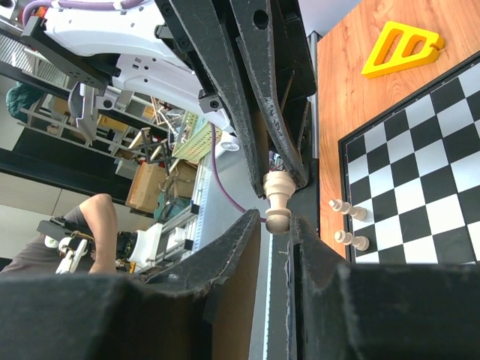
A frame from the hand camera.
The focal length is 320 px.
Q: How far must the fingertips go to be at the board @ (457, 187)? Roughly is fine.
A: About 261 mm from the board.
